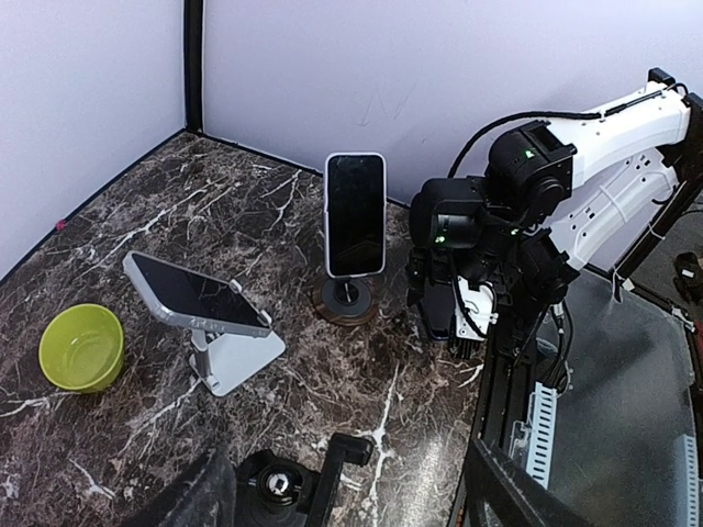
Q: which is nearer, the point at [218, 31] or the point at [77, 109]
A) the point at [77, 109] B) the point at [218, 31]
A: A)
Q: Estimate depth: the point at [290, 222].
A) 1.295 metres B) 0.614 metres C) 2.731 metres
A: B)
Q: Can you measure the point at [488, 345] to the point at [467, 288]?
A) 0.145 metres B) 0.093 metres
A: A)
